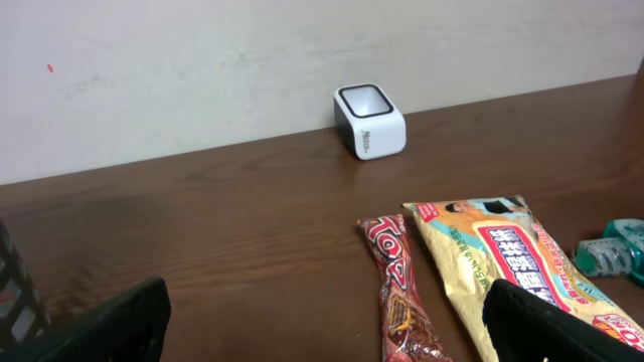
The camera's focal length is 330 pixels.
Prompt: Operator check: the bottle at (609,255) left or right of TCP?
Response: Right

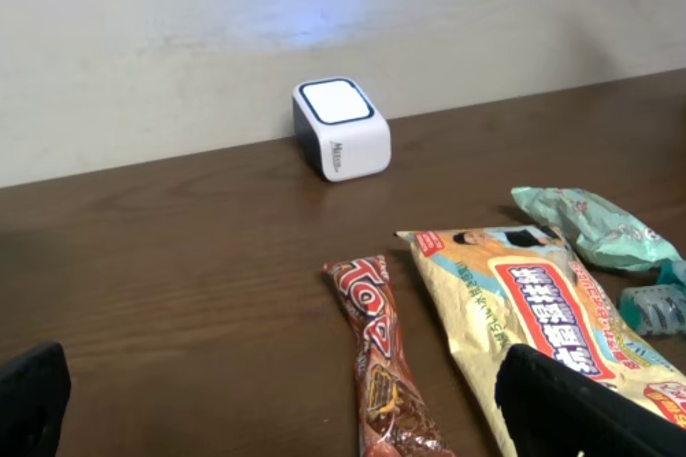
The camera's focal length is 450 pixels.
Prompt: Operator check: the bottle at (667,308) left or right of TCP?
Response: Right

